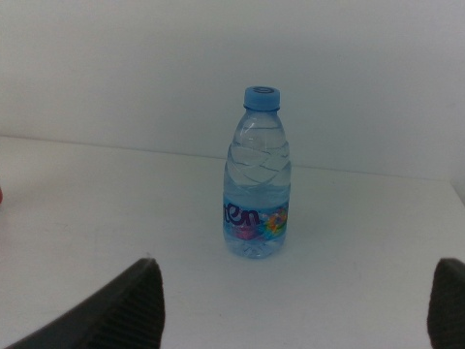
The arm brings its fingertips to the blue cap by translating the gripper 1 inch to the left, 0 inches up and 11 inches forward.
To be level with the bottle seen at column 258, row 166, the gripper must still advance 11 inches.
